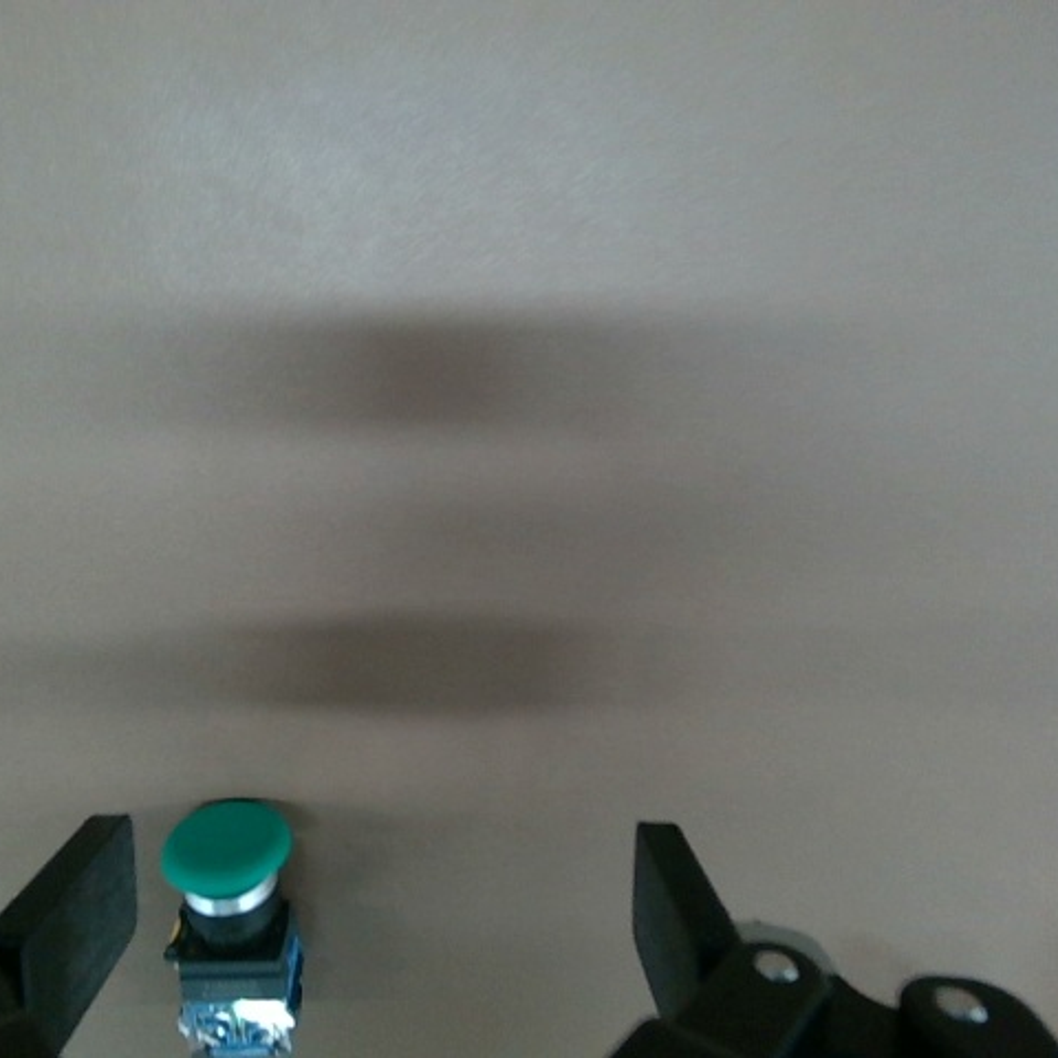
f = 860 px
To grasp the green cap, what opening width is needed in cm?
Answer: 3.8
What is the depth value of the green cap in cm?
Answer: 25.7
